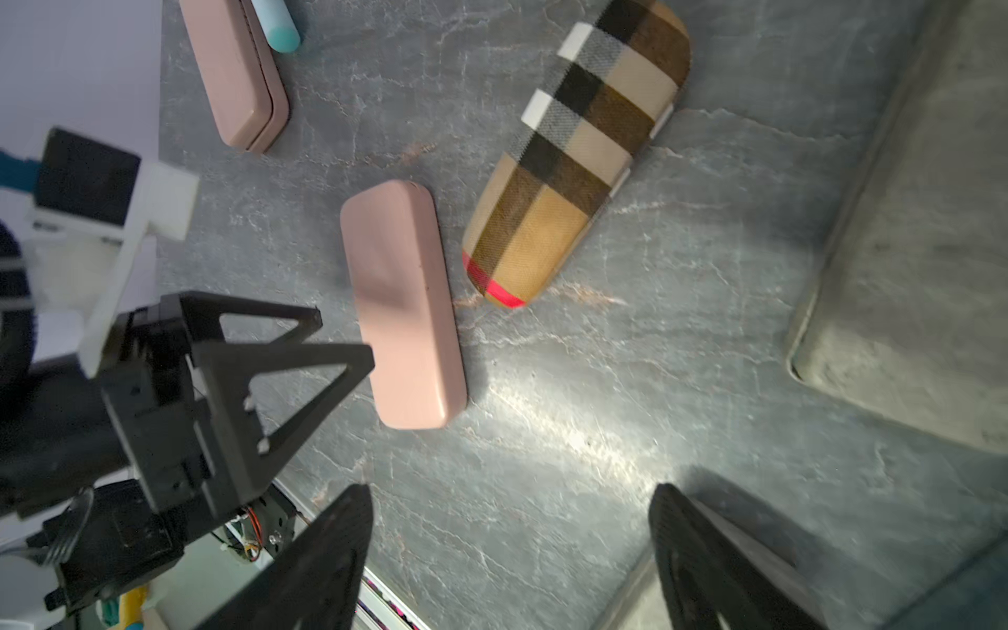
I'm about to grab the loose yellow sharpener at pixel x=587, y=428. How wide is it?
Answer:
loose yellow sharpener not visible
